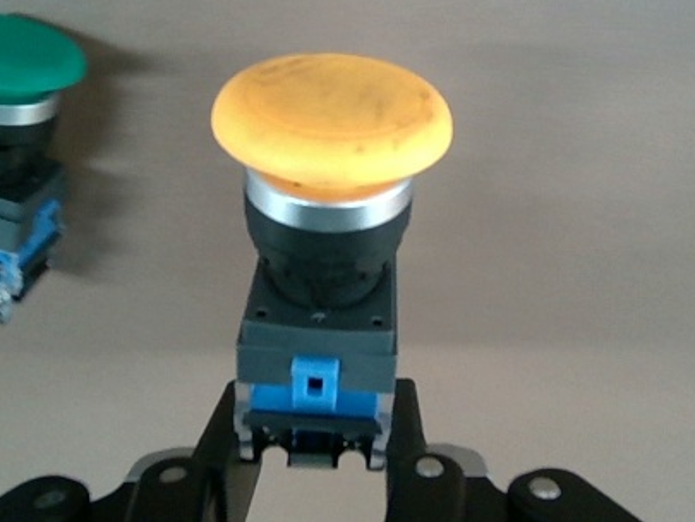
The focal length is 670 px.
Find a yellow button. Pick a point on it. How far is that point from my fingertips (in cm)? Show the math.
Where the fingertips would meet: at (320, 418), depth ≈ 16.4 cm
Yellow button: at (335, 126), depth ≈ 11.0 cm
Forward = object depth - fingertip depth = 11.0 - 16.4 = -5.4 cm
Right of the fingertips ≈ 0.6 cm
Down from the fingertips ≈ -6.9 cm
Straight-line distance = sqrt(forward^2 + right^2 + down^2) = sqrt((-5.4)^2 + 0.6^2 + (-6.9)^2) = 8.8 cm
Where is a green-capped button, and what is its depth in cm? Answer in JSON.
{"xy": [0, 57], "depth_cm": 15.7}
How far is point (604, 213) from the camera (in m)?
0.20
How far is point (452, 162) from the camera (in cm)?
19.5
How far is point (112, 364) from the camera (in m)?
0.22
